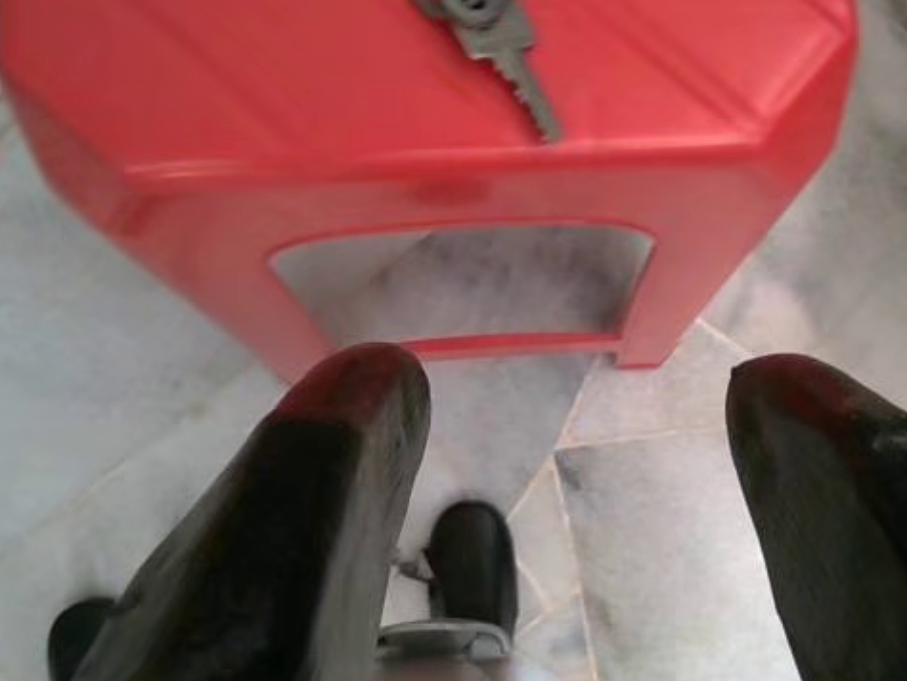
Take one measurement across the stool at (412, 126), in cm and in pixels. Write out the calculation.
True size ≈ 24.7 cm
Endpoints: (23, 126), (837, 126)
Size in the image = 837 − 23 = 814 px
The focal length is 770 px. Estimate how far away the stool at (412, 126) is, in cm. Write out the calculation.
Distance from the camera = focal length × true size / size in the image = 770 × 24.7 / 814 = 23.4 cm
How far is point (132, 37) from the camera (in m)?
0.221
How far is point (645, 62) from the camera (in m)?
0.230
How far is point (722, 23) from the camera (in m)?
0.234
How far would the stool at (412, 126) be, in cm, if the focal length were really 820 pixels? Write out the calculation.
Distance from the camera = focal length × true size / size in the image = 820 × 24.7 / 814 = 24.9 cm
